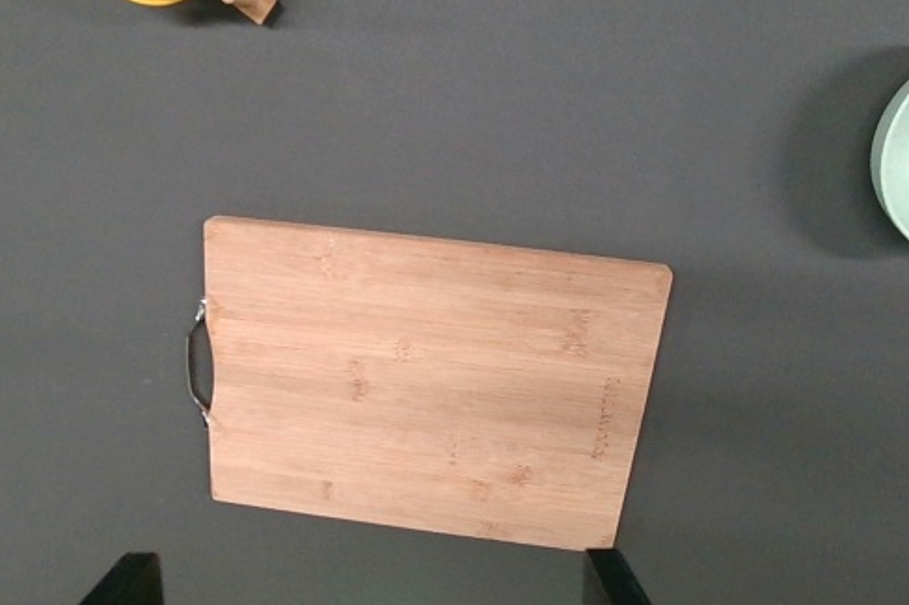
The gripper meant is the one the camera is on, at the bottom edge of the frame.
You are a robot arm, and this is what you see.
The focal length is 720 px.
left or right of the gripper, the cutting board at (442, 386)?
right

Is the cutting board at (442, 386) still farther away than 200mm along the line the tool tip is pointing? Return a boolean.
true

